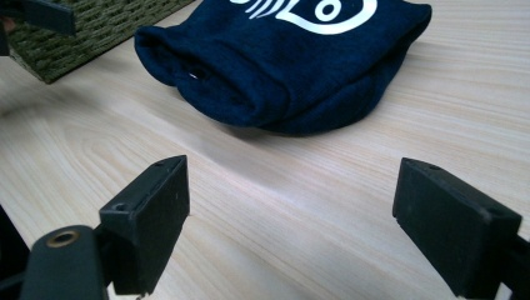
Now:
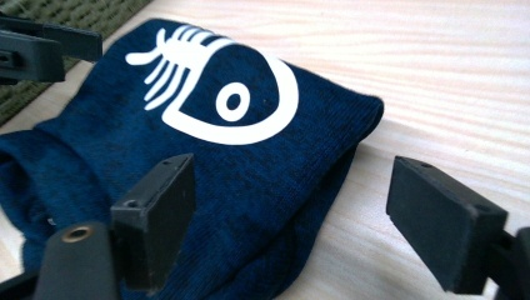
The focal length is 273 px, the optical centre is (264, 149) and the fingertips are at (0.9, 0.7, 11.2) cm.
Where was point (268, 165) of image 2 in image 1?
[356, 39]
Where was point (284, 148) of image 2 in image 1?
[368, 29]
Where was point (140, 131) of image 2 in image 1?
[262, 23]
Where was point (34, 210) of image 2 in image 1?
[175, 70]
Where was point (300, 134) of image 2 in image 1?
[379, 21]
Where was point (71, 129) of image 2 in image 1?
[196, 28]
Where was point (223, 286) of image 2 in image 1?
[330, 96]
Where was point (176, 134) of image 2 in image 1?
[289, 25]
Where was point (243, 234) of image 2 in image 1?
[345, 68]
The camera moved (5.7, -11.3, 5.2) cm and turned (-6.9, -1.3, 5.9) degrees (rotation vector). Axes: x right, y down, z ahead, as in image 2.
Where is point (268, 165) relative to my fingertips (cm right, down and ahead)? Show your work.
Match in image 1: (356, 39)
Lens distortion: small
Corrected for the turn = (356, 39) rotated by (6.9, 1.3, -5.9) degrees = (354, -12)
Shift in y = -12 − 165 = -177 px
Pixels from centre = -12 − 149 = -161 px
Depth = (focal length × move down − pixels from centre × move ahead) / shift = (273 × (-11.3) − (-161) × 5.2) / (-177) = (-3084.9 − (-837.2)) / (-177) = -2247.7 / (-177) = 12.7 cm
Right of the camera = (x − centre x) × depth / focal length = (268 − 264) × 12.7 / 273 = 0.2 cm
Down from the camera = (y − centre y) × depth / focal length = (165 − 149) × 12.7 / 273 = 0.7 cm
From the fingertips = (right, down, depth) − fingertips = (0.2, 0.7, 12.7) − (0.9, 0.7, 11.2) = (-0.7, 0.0, 1.5) cm
Would closing now pinch that exact spot? maybe
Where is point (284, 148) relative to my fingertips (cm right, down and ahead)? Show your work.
Match in image 1: (368, 29)
Lens distortion: small
Corrected for the turn = (368, 29) rotated by (6.9, 1.3, -5.9) degrees = (367, -25)
Shift in y = -25 − 148 = -173 px
Pixels from centre = -25 − 149 = -174 px
Depth = (focal length × move down − pixels from centre × move ahead) / shift = (273 × (-11.3) − (-174) × 5.2) / (-173) = (-3084.9 − (-904.8)) / (-173) = -2180.1 / (-173) = 12.6 cm
Right of the camera = (x − centre x) × depth / focal length = (284 − 264) × 12.6 / 273 = 0.9 cm
Down from the camera = (y − centre y) × depth / focal length = (148 − 149) × 12.6 / 273 = 0.0 cm
From the fingertips = (right, down, depth) − fingertips = (0.9, 0.0, 12.6) − (0.9, 0.7, 11.2) = (0.0, -0.7, 1.4) cm
Would closing now pinch that exact spot? no
